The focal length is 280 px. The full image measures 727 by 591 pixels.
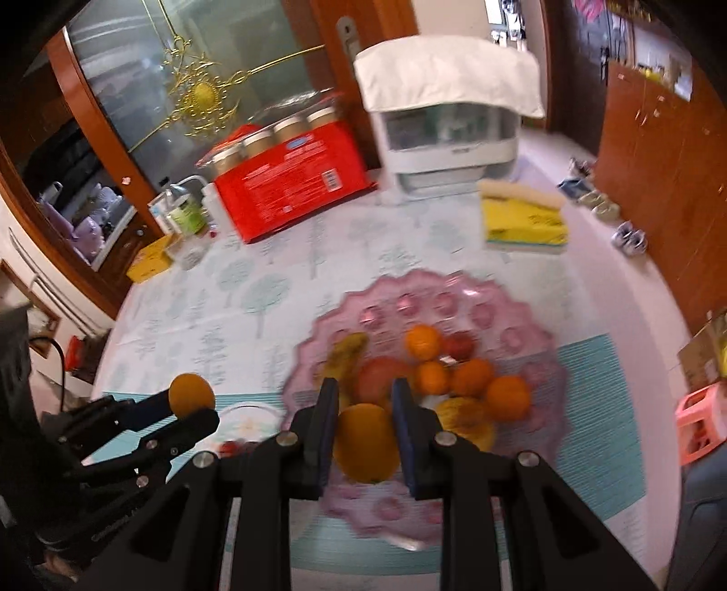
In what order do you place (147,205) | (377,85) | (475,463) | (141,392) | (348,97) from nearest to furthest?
(475,463) < (377,85) < (141,392) < (348,97) < (147,205)

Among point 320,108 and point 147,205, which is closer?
point 320,108

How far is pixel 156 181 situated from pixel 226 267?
43.0 centimetres

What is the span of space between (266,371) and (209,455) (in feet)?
1.012

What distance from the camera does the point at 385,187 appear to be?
534 mm

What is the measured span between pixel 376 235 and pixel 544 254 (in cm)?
27.8

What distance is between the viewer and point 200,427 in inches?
5.04

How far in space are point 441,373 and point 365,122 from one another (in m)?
0.527

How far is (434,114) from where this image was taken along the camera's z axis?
1.135ft

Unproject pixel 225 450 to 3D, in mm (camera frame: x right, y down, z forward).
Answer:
(-170, 169, 280)

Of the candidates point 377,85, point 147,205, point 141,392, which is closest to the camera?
point 377,85

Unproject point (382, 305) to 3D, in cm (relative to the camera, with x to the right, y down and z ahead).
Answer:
(2.1, -0.8, 31.4)

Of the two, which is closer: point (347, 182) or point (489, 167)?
point (489, 167)

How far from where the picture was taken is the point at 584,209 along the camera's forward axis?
52.15 inches

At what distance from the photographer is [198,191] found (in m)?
0.559

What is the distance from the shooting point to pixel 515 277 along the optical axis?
1.138ft

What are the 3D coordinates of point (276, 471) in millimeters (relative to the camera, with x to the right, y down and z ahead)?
(-24, 44, 64)

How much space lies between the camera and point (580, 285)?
1.022 feet

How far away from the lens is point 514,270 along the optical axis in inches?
13.90

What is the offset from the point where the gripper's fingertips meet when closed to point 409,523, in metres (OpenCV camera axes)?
(0.036, 0.138, 0.049)

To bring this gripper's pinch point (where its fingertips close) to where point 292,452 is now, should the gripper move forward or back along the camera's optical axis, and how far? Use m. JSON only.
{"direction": "back", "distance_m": 0.056}

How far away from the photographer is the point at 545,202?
0.319 meters

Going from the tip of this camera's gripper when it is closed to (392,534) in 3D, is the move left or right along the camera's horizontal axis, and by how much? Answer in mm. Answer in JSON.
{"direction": "right", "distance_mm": 21}

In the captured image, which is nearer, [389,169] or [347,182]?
[389,169]

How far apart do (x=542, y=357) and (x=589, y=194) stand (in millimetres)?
1951

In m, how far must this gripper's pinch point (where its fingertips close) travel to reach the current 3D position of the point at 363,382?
0.134

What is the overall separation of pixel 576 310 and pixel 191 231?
0.762 m
